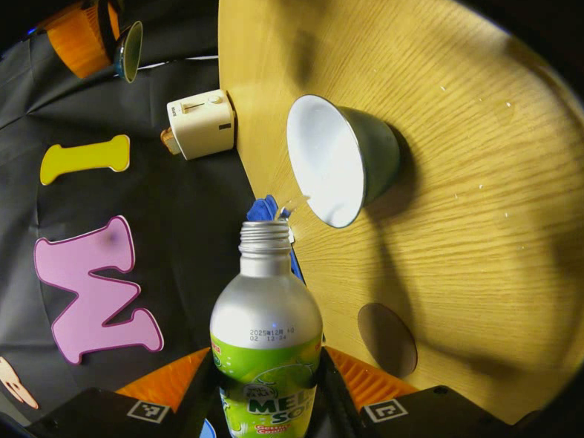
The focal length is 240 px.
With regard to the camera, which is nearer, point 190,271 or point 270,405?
point 270,405

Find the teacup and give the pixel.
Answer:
[341, 160]

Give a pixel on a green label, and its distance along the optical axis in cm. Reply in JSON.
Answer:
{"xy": [267, 372], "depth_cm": 8.7}

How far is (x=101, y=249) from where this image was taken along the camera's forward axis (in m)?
0.368

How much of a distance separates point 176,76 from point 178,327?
2.363ft

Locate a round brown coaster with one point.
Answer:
[387,340]

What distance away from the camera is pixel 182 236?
0.453m

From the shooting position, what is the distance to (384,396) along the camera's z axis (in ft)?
0.224

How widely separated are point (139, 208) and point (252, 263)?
45.4cm

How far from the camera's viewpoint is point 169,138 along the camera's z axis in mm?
466

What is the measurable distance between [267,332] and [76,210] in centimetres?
56.7

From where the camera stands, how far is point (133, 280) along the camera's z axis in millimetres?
378

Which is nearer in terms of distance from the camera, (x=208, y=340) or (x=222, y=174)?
(x=208, y=340)

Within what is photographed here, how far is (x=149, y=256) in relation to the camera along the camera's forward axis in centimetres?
41.2

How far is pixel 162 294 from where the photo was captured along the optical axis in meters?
0.394

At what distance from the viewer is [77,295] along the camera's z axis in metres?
0.314

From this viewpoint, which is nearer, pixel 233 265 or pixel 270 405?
pixel 270 405

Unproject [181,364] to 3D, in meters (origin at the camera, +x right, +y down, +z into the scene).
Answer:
(-0.056, 0.086, 0.091)

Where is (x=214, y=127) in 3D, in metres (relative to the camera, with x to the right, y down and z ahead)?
(-0.158, -0.226, 0.452)

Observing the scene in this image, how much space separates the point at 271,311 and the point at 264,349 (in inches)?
0.79
